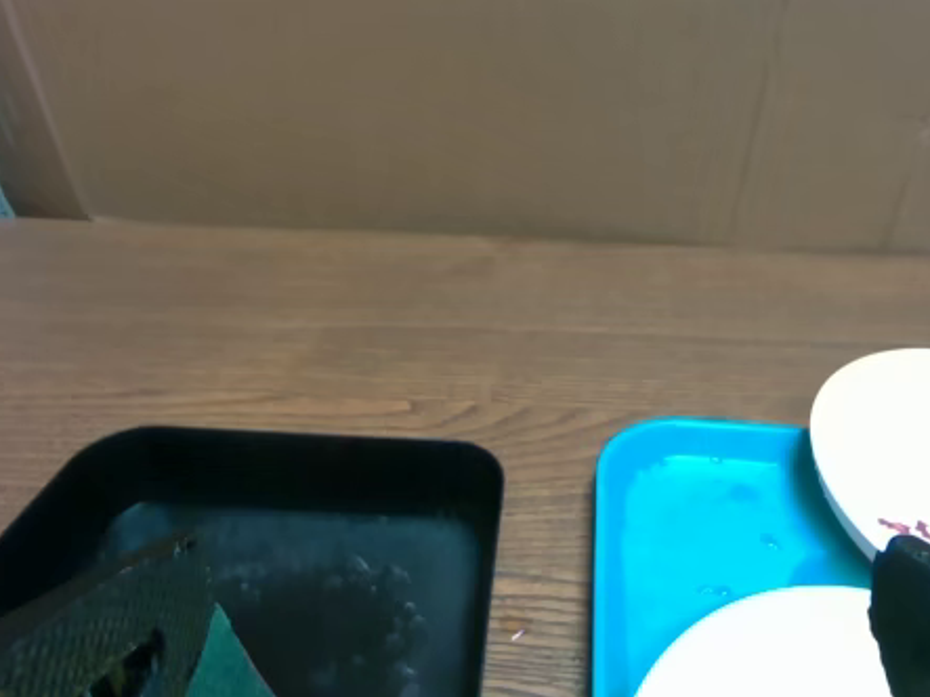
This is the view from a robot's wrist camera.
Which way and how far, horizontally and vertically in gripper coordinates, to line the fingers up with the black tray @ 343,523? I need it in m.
left 0.093 m, down 0.150 m

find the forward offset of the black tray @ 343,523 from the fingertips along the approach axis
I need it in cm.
about 17.3 cm

